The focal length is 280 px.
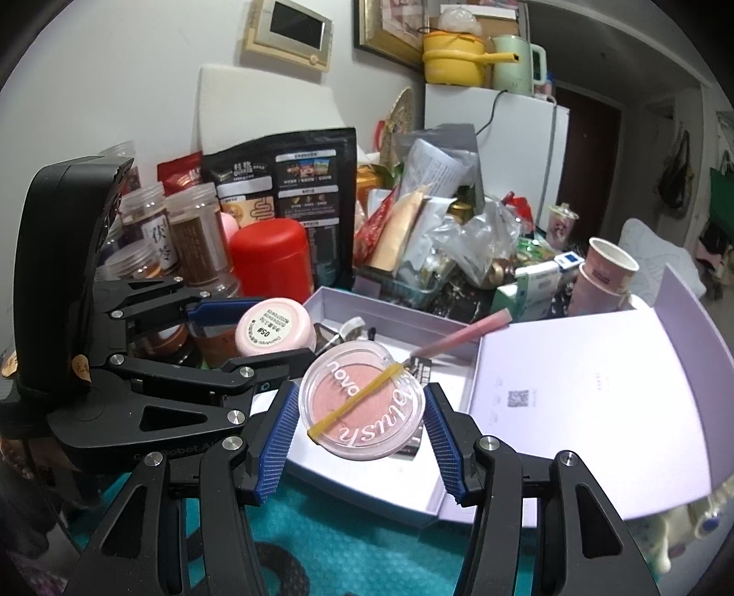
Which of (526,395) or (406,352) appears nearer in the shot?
(526,395)

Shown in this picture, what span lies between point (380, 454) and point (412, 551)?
0.172m

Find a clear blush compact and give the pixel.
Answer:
(360,406)

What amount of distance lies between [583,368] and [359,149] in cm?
57.0

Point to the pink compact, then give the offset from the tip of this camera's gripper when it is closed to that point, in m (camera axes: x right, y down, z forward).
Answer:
(271, 328), offset (-0.054, -0.027, 0.032)

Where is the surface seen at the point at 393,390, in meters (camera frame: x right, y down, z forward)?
(0.014, 0.032, 0.115)

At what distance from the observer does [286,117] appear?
438 millimetres

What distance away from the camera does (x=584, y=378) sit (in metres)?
0.184

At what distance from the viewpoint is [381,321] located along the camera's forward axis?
37.0 cm

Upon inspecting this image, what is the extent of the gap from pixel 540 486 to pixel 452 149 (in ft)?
1.933

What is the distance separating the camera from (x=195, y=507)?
0.191m

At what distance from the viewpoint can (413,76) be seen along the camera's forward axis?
78.9 centimetres

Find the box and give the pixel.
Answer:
(391,477)

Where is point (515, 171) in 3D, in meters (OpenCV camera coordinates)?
(0.519, -0.476, 0.762)

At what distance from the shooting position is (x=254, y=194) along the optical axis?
368 mm

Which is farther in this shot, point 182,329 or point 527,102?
point 527,102

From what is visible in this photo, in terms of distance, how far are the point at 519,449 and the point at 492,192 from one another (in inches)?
36.27

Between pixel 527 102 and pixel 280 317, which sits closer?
pixel 280 317

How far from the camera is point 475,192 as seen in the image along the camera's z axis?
1.756 feet

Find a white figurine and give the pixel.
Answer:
[689,517]

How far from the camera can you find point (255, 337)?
158 millimetres

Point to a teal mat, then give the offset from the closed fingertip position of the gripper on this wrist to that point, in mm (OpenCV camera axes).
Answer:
(348, 551), offset (-12, 166, 47)
